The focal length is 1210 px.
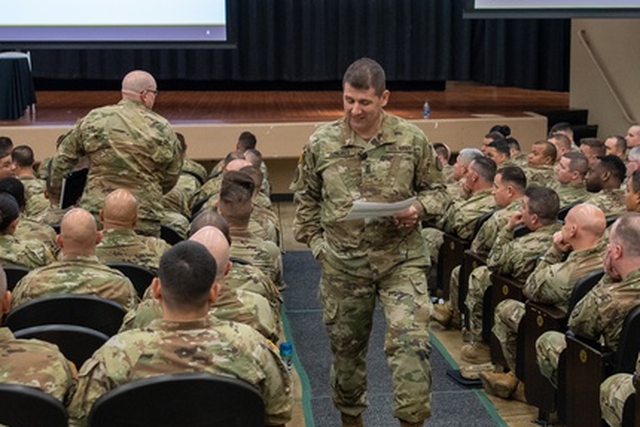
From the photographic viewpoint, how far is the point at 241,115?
1352cm

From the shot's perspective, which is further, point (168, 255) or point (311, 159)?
point (311, 159)

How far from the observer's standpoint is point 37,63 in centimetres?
1696

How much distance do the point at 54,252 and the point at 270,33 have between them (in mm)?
10952

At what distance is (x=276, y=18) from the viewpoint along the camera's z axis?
1670cm

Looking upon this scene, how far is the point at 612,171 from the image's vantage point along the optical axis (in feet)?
23.3

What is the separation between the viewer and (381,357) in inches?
266

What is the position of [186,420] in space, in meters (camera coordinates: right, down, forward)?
(-0.33, 0.52, 3.06)

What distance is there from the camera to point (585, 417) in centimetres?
461

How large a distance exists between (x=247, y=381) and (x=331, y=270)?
1507 mm

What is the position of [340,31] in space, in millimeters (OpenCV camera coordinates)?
(278, -2483, 16462)

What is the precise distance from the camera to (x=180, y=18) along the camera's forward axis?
1287 centimetres

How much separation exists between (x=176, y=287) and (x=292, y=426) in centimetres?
221

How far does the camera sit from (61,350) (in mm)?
3825

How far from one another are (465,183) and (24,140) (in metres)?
5.63

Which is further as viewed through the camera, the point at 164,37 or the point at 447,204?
the point at 164,37

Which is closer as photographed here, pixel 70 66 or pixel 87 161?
pixel 87 161

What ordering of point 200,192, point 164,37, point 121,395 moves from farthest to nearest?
point 164,37, point 200,192, point 121,395

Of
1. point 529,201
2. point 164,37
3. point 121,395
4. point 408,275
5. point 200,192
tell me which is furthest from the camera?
point 164,37

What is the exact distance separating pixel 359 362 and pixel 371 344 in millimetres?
2217

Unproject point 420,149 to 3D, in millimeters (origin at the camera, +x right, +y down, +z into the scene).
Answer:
(398, -253, 4757)

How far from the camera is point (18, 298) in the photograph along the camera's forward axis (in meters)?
4.61

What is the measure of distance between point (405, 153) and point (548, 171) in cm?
409
